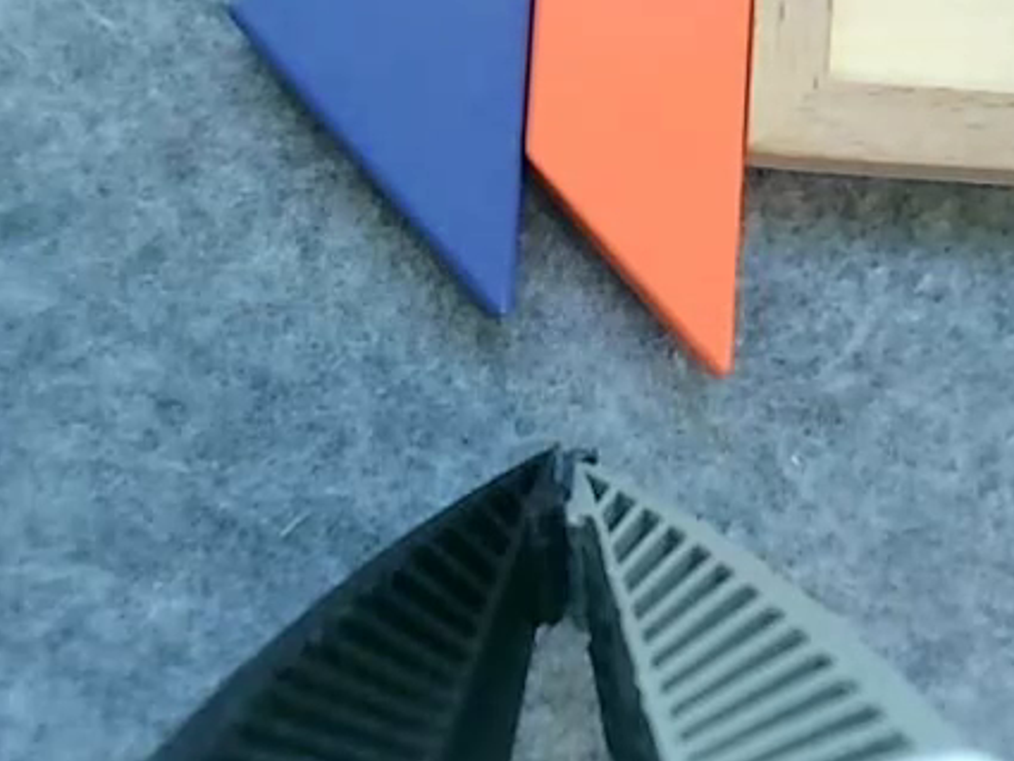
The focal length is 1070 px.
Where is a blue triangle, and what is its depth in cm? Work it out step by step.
Pixel: (394, 17)
Opposite edges: (236, 19), (529, 37)
Size in pixels = sqrt((529 - 236)^2 + (37 - 19)^2) = 294 px
True size: about 3.2 cm
Depth = focal length * true size / size in pixels = 1070 * 3.2 / 294 = 11.6 cm
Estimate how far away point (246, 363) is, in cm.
12.6
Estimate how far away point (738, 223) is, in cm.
12.2
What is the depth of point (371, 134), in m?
0.119
